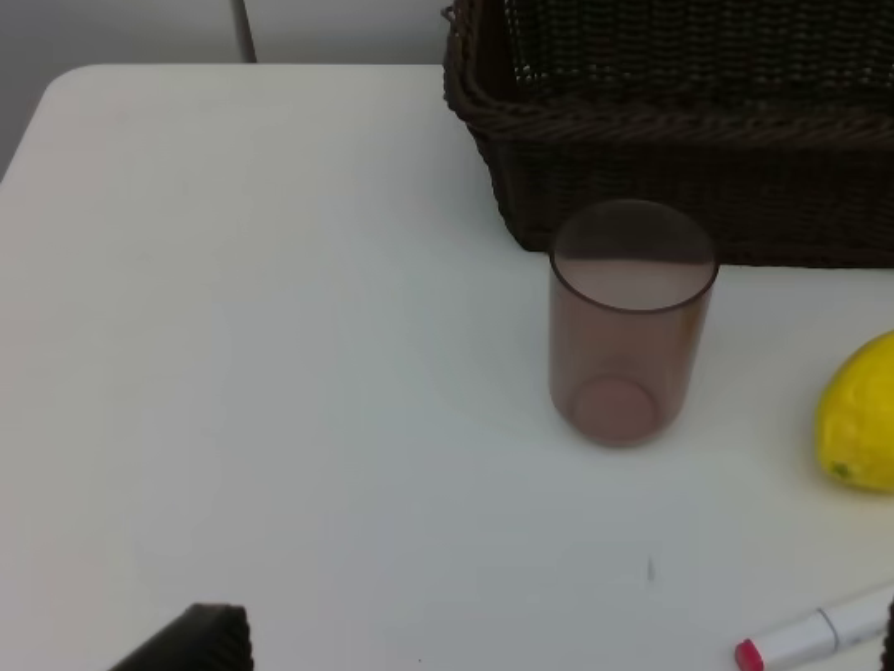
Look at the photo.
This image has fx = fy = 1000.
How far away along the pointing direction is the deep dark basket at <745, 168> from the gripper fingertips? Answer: The deep dark basket at <745, 168> is 36.9 centimetres ahead.
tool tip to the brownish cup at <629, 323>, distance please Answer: 26.5 centimetres from the fingertips.
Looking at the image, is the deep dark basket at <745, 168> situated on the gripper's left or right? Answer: From what I can see, right.
